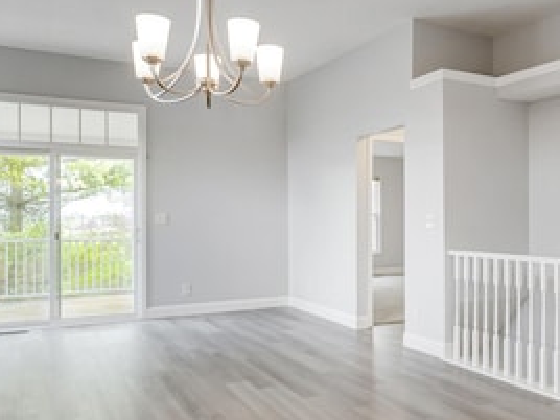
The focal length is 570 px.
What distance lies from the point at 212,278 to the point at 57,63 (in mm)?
2920

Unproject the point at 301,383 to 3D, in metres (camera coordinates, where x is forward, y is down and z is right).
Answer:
(4.07, 1.25, 0.19)

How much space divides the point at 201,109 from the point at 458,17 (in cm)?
336

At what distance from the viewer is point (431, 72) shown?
4.96 metres

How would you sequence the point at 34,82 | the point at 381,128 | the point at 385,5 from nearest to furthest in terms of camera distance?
the point at 385,5, the point at 381,128, the point at 34,82

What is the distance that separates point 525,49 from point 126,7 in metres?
3.53

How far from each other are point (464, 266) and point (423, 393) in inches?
47.7

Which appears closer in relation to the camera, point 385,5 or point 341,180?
point 385,5

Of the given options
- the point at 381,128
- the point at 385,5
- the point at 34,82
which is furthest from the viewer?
the point at 34,82

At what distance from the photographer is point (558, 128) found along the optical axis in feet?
15.3

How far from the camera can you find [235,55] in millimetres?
2849

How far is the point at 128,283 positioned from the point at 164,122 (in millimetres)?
1910

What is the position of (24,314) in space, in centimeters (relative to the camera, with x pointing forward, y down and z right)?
(658, 112, -264)

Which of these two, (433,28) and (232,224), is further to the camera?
(232,224)

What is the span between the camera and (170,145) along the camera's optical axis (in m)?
6.99

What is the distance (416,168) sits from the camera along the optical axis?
4.92 meters

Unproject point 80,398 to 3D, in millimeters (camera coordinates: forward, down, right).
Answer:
(4019, 1251, -1274)

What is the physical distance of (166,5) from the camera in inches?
194

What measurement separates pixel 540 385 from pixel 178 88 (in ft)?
17.5

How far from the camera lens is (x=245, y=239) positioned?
7298 mm

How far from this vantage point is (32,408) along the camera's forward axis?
12.7 ft

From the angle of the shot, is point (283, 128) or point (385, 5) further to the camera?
point (283, 128)

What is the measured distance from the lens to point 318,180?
6.71 meters
